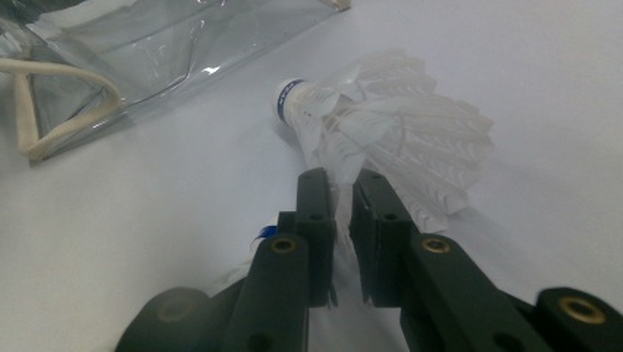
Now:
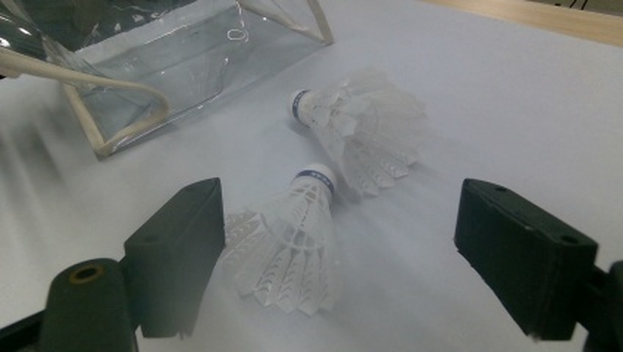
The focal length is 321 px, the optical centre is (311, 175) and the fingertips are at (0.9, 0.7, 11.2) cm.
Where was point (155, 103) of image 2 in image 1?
[104, 89]
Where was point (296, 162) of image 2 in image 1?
[278, 187]
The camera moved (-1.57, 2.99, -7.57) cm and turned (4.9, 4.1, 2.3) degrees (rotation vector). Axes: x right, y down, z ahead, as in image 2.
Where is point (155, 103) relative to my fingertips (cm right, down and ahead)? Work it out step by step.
Match in image 1: (104, 89)
Lens distortion: small
Without the rotation = (104, 89) rotated by (-4.9, -4.1, -2.3) degrees = (71, 123)
Shift in x = 71 - 155 = -84 px
Pixels from centre = 71 - 311 = -240 px
Depth = (focal length * move right - pixels from centre * move ahead) / shift = (321 * (-1.57) - (-240) * (-7.57)) / (-84) = (-503.97 - 1816.8) / (-84) = -2320.77 / (-84) = 27.6 cm
Right of the camera = (x - centre x) * depth / focal length = (155 - 311) * 27.6 / 321 = -13.4 cm
Down from the camera = (y - centre y) * depth / focal length = (103 - 175) * 27.6 / 321 = -6.2 cm
Offset = (right, down, depth) - fingertips = (-13.4, -6.2, 27.6) - (0.9, 0.7, 11.2) = (-14.3, -6.9, 16.4) cm
Would closing now pinch that exact spot? no
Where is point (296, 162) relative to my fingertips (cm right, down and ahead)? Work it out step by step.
Match in image 1: (278, 187)
Lens distortion: small
Without the rotation = (278, 187) rotated by (-4.9, -4.1, -2.3) degrees = (255, 217)
Shift in y = 217 - 162 = 55 px
Pixels from centre = 217 - 175 = 42 px
Depth = (focal length * move down - pixels from centre * move ahead) / shift = (321 * 2.99 - 42 * (-7.57)) / 55 = (959.79 - (-317.94)) / 55 = 1277.73 / 55 = 23.2 cm
Right of the camera = (x - centre x) * depth / focal length = (296 - 311) * 23.2 / 321 = -1.1 cm
Down from the camera = (y - centre y) * depth / focal length = (162 - 175) * 23.2 / 321 = -0.9 cm
Offset = (right, down, depth) - fingertips = (-1.1, -0.9, 23.2) - (0.9, 0.7, 11.2) = (-2.0, -1.6, 12.0) cm
Would closing now pinch that exact spot? no
